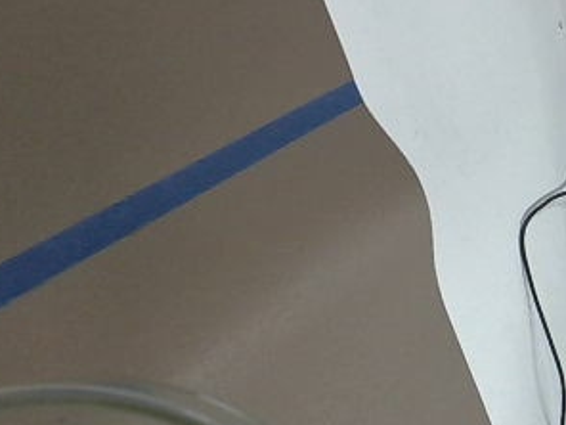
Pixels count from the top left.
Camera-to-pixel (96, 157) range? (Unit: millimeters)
Roughly 262 mm.
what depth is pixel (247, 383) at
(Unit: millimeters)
Its depth is about 288 mm.
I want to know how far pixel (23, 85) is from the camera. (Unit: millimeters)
It's roughly 250 mm from the lens.
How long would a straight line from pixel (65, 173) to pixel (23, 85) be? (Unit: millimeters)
Looks like 26 mm.
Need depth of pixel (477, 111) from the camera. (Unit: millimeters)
Around 630 mm.
